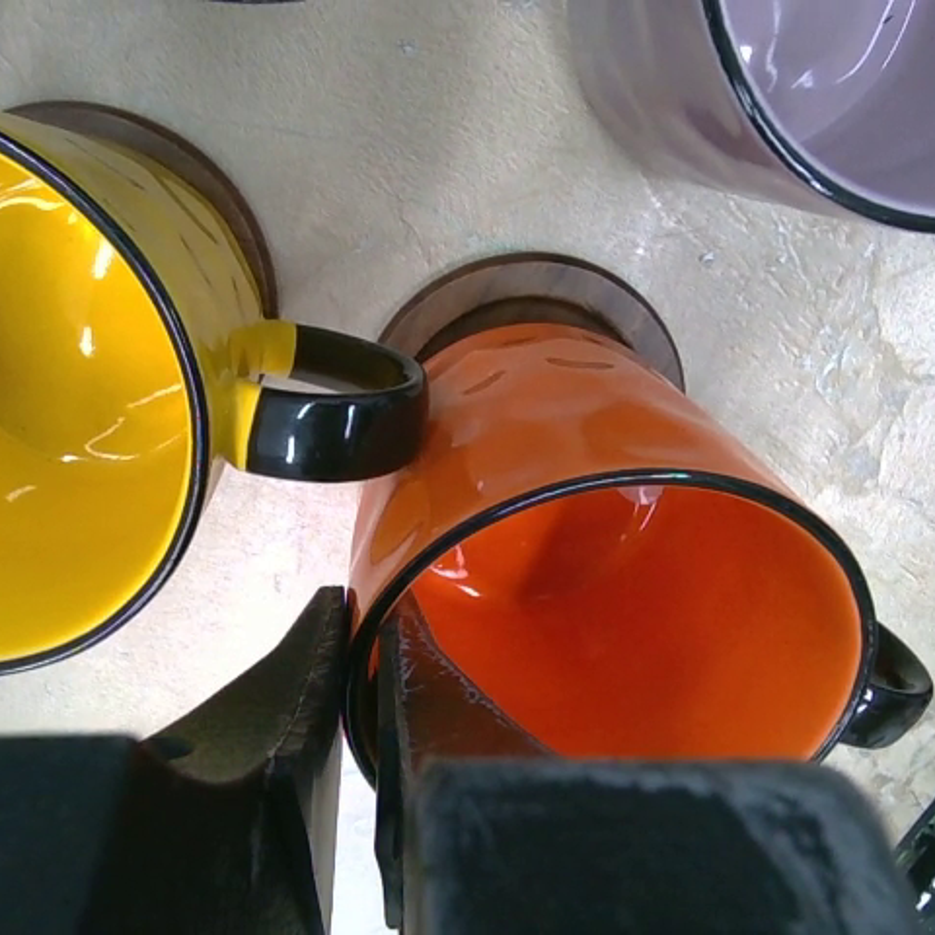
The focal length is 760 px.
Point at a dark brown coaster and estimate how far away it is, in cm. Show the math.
Position in the image: (519, 287)
Edges: (414, 298), (665, 328)
Size in the image = √((665 - 414)² + (328 - 298)²) = 253 px
Physical size ≈ 6.7 cm
Distance = focal length · physical size / size in the image = 760 · 6.7 / 253 = 20.1 cm
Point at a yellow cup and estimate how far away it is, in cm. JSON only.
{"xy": [30, 341], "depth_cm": 18.5}
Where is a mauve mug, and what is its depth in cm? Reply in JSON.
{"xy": [873, 108], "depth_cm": 16.6}
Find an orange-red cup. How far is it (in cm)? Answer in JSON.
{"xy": [583, 556], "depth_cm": 20.0}
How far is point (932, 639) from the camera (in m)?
0.251
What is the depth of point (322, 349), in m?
0.161
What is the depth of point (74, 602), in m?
0.129
